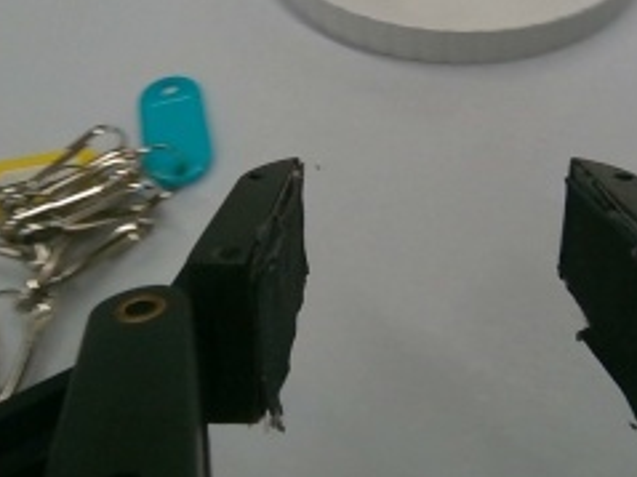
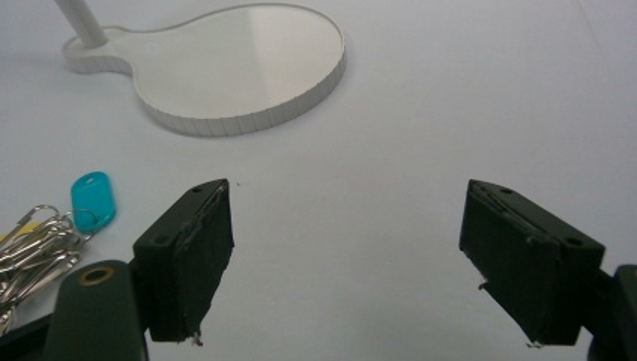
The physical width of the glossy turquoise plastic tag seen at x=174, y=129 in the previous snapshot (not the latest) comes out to 23 mm.
